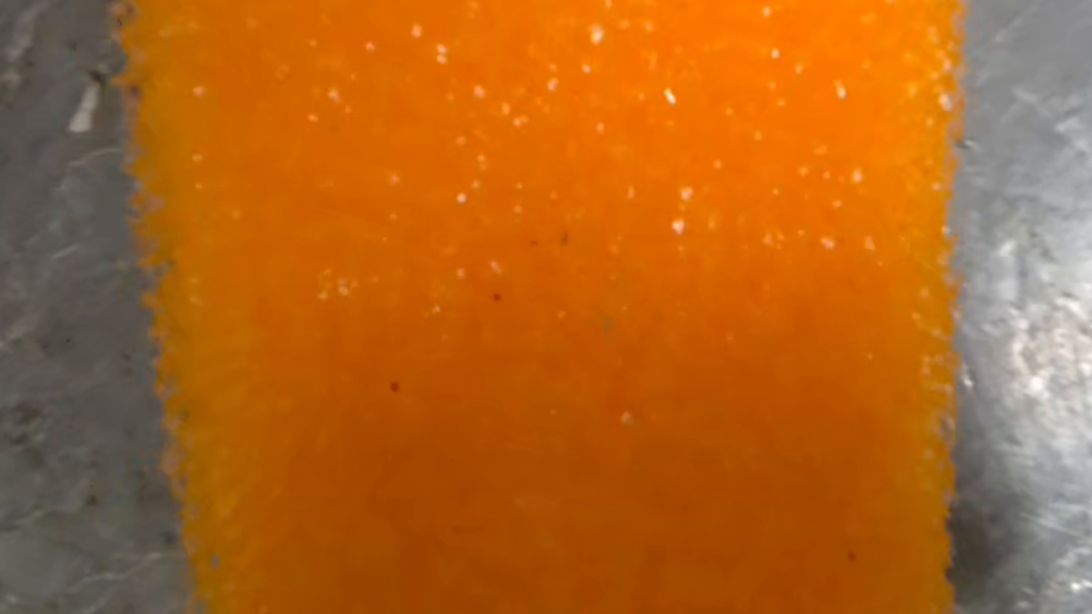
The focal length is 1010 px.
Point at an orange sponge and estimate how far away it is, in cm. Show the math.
Pixel: (561, 358)
Opposite edges: (159, 389), (954, 389)
Apparent size = 954 - 159 = 795 px
Actual size ≈ 8.5 cm
Depth = focal length · actual size / apparent size = 1010 · 8.5 / 795 = 10.8 cm
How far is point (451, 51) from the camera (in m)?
0.10
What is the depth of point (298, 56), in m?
0.10
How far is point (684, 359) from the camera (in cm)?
10.0
